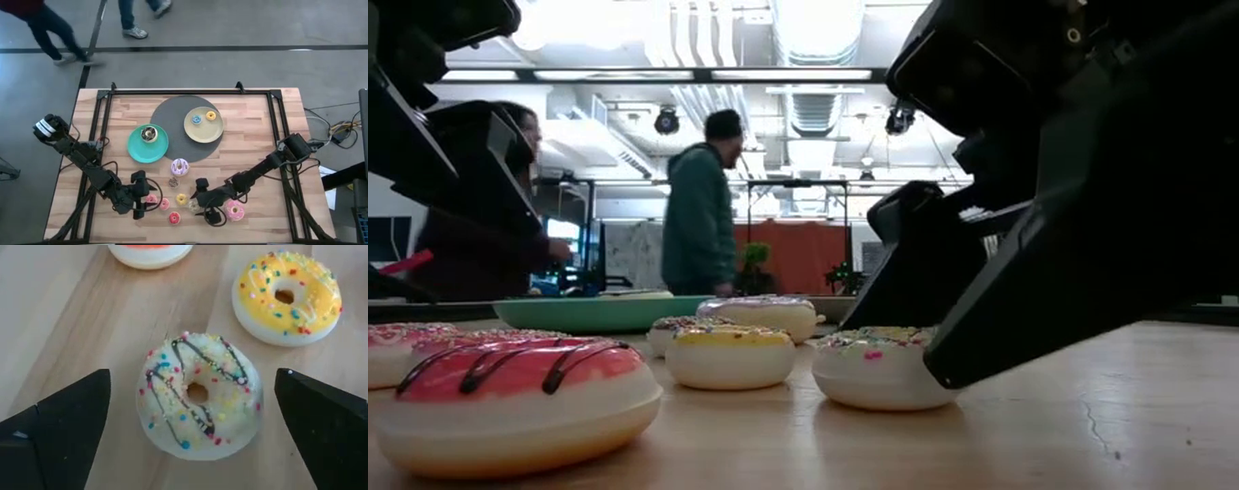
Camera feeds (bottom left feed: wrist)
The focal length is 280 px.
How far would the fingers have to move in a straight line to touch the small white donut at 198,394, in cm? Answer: roughly 0.6 centimetres
